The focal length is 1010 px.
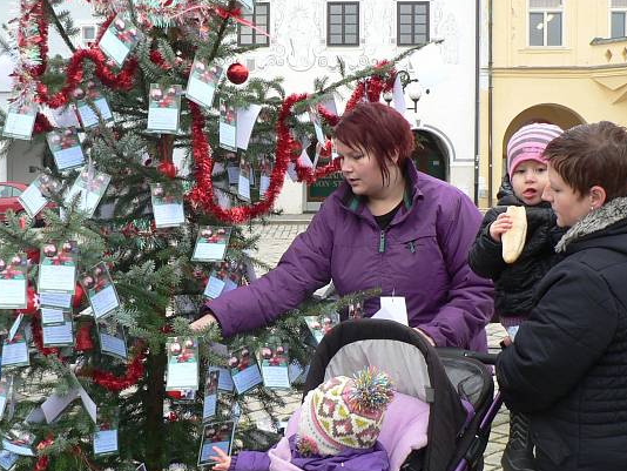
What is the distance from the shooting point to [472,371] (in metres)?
3.22

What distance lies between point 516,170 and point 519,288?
405mm

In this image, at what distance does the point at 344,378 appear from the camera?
2.89 m

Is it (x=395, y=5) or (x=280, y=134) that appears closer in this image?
(x=280, y=134)

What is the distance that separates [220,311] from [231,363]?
0.62ft

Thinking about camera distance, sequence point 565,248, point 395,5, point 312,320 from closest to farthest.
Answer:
point 565,248 → point 312,320 → point 395,5

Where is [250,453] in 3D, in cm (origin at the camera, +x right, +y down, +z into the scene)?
(-18, 63, 287)

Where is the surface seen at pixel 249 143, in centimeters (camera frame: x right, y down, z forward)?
(-23, -33, 368)

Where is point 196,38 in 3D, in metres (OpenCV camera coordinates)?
(-0.39, -0.66, 3.39)

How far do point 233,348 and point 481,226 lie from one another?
0.93 m

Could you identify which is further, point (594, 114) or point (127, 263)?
point (594, 114)

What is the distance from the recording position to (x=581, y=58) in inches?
1205

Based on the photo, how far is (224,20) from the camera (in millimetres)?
3511

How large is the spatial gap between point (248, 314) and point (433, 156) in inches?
1131

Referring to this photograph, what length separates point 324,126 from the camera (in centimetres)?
377

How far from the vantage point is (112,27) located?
3368 mm

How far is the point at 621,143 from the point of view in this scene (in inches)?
109

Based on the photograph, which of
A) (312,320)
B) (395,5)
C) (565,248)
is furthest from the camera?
(395,5)

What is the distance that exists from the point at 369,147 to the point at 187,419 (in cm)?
123

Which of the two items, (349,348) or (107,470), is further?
(107,470)

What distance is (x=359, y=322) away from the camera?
10.2 feet

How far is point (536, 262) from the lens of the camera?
10.4 feet

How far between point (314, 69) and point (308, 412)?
91.8 ft
